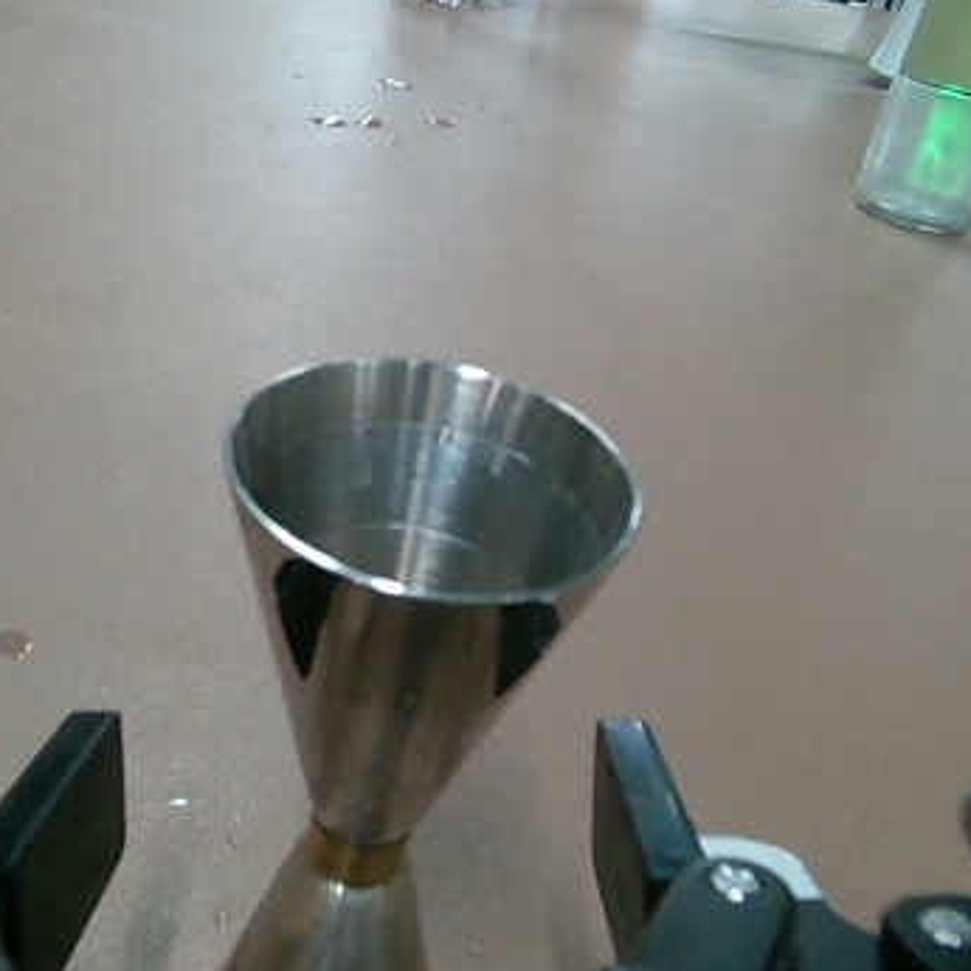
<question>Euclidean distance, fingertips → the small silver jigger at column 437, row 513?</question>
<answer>5.0 centimetres</answer>
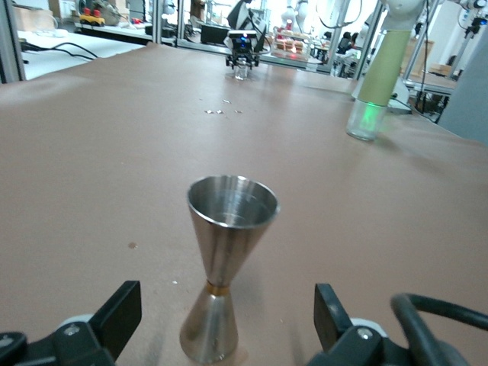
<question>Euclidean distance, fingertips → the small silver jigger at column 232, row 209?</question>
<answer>4.9 centimetres</answer>
